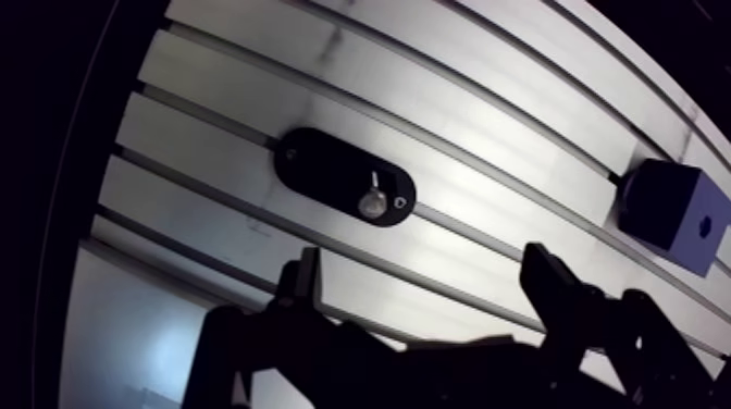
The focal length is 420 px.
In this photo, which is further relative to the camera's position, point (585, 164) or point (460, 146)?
point (585, 164)

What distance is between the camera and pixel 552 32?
0.933 ft

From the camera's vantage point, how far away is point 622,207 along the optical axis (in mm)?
317

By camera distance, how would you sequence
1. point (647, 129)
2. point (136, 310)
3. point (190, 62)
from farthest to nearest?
point (647, 129), point (136, 310), point (190, 62)

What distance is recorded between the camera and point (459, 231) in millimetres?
319

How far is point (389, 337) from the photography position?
32.9cm

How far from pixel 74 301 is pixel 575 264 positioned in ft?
1.41

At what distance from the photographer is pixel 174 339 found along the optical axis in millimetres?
296

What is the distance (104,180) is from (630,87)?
0.45m

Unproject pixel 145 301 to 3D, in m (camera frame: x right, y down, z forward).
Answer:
(-0.157, 0.072, 0.288)

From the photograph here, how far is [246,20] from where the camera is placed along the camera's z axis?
0.871ft

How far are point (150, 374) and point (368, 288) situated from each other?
198 millimetres

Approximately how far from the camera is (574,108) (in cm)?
29.9

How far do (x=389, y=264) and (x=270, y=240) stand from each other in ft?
0.30

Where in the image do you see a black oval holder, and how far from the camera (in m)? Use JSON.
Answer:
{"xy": [322, 174], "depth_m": 0.280}

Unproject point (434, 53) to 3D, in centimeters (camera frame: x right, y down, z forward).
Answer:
(6.1, -11.1, 28.2)

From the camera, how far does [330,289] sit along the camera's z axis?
0.31m

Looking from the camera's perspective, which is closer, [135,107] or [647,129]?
[135,107]
